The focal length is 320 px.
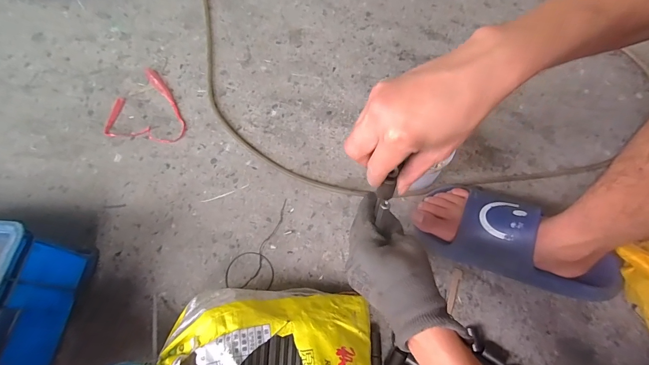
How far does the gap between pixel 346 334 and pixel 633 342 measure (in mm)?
403

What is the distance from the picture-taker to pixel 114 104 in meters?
0.662

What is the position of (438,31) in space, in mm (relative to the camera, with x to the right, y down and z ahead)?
(245, -327, 699)

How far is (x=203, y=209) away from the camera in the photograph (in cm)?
55.4

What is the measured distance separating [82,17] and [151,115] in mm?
373

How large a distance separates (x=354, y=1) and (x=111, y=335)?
0.792 m

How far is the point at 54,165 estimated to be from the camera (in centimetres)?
61.0

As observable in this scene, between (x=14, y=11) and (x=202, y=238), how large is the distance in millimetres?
803

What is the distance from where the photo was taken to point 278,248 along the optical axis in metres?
0.523

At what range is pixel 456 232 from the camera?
0.480 m

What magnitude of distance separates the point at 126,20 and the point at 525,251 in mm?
938

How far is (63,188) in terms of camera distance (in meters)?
0.587

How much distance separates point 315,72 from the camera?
667 mm

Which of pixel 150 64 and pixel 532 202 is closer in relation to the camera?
pixel 532 202

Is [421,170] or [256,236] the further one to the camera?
[256,236]

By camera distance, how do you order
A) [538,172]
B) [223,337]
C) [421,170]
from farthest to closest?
[538,172] → [223,337] → [421,170]

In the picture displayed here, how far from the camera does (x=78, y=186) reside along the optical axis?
0.586 m

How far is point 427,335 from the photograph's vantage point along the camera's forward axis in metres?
0.294

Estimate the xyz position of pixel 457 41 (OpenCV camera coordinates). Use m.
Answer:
(0.279, -0.296, 0.680)

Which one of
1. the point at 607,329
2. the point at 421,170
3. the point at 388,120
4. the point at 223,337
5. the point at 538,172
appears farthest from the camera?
the point at 538,172

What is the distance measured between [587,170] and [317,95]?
1.626 ft

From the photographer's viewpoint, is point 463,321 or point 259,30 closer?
point 463,321

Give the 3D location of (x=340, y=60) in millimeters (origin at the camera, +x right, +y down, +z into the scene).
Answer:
(34, -254, 676)
